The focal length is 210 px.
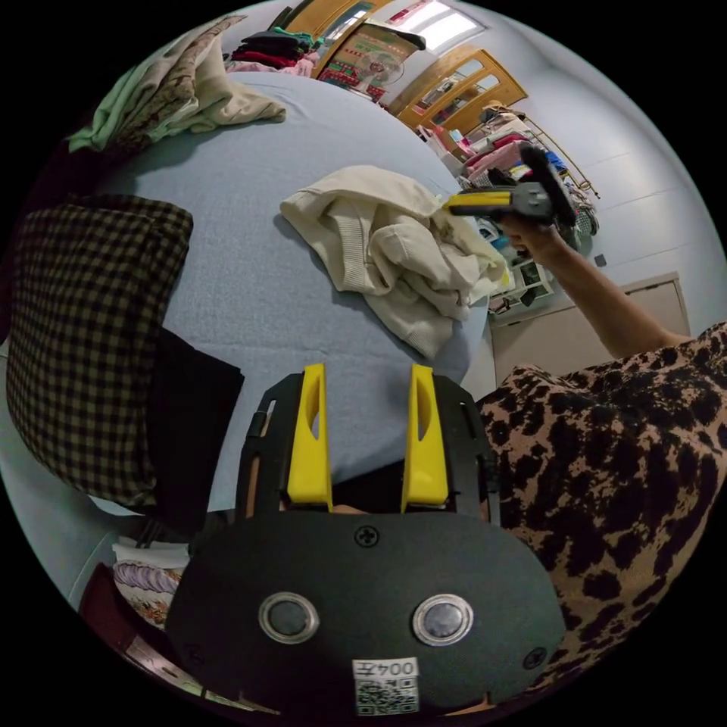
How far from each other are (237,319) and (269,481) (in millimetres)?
207

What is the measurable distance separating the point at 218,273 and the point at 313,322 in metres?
0.13

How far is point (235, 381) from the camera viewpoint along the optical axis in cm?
20.2

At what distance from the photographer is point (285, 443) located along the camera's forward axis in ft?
0.25

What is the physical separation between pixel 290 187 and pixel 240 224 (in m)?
0.11

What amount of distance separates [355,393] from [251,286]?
188mm

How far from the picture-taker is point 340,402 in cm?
27.0

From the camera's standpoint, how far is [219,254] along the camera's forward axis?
20.1 centimetres

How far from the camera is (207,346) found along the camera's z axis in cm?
19.2

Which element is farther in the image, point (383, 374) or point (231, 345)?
point (383, 374)

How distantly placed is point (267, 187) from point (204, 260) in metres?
0.16

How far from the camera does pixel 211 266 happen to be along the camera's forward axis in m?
0.20

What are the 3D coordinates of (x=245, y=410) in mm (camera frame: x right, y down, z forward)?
(-129, 43, 208)

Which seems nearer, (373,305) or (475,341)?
(373,305)

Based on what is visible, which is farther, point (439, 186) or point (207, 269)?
point (439, 186)

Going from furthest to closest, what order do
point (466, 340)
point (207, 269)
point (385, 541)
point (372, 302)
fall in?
1. point (466, 340)
2. point (372, 302)
3. point (207, 269)
4. point (385, 541)

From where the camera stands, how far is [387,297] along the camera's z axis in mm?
304

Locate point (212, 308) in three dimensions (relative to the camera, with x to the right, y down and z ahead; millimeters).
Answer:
(-170, -68, 196)

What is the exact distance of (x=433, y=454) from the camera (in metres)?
0.07

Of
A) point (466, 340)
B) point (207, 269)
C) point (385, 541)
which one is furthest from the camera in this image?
point (466, 340)

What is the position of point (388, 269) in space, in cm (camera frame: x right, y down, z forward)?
(3.2, -14.3, 28.3)

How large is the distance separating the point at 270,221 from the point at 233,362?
19.8cm

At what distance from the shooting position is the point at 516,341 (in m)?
2.17
